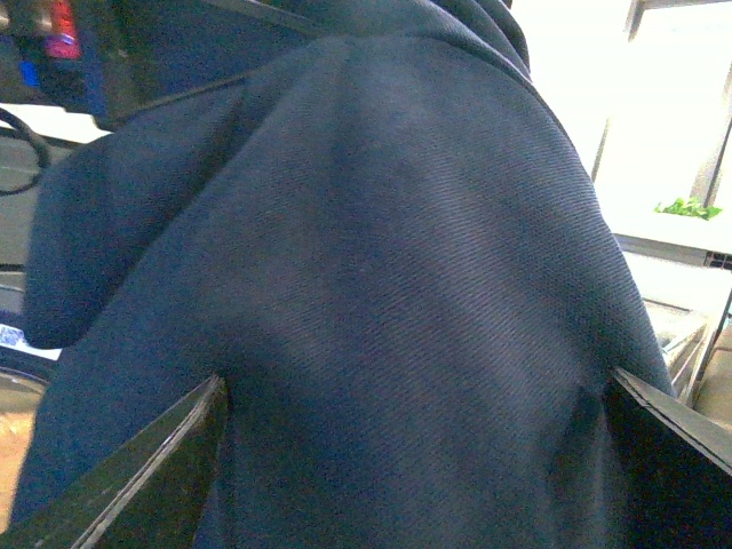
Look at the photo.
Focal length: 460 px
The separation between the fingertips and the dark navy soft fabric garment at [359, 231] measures 0.034 m.
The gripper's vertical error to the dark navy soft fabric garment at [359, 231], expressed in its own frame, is 0.030 m up.
